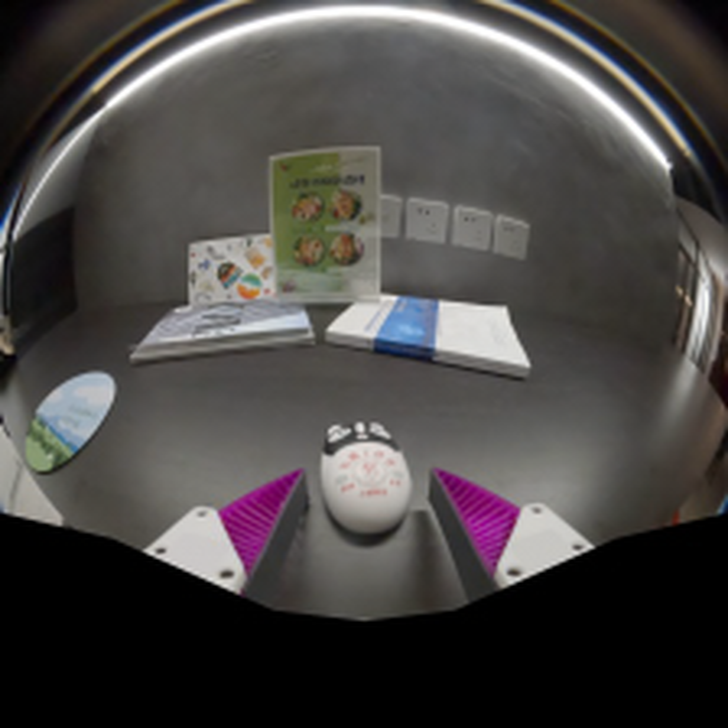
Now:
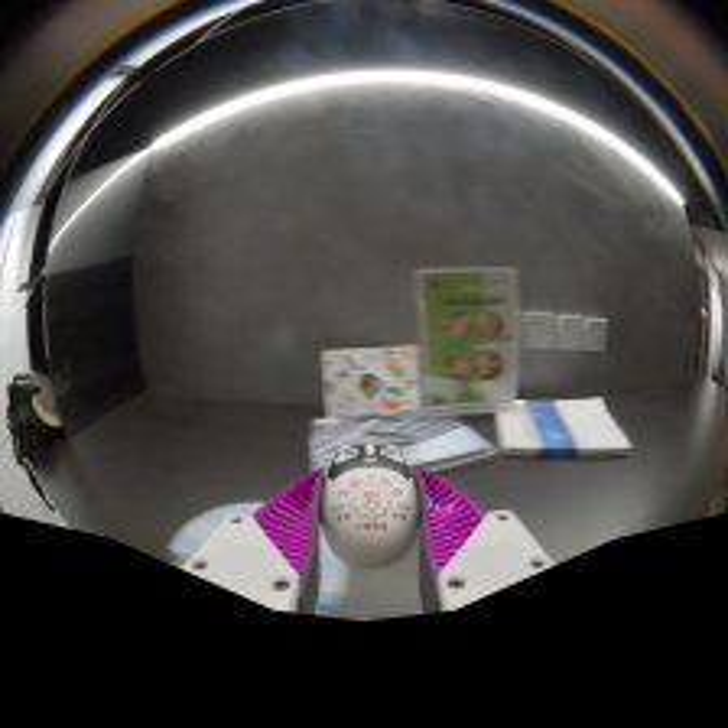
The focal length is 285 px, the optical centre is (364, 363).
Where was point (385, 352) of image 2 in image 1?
[244, 241]
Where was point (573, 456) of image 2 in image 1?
[429, 359]
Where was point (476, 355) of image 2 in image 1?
[328, 238]
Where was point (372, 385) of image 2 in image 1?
[230, 274]
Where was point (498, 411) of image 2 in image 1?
[357, 302]
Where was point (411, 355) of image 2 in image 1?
[269, 244]
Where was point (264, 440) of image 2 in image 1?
[131, 329]
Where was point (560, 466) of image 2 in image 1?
[398, 365]
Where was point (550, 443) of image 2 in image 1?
[395, 336]
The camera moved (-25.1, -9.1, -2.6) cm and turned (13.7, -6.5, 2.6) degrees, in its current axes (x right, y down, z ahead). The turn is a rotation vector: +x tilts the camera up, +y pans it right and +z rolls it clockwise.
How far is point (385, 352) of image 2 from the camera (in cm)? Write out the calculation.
In image 1: (244, 241)
Lens distortion: too large to triangulate
Depth by eye ≈ 64.1 cm
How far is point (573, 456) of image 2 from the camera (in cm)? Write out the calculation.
In image 1: (429, 359)
Lens distortion: too large to triangulate
Depth by eye ≈ 39.1 cm
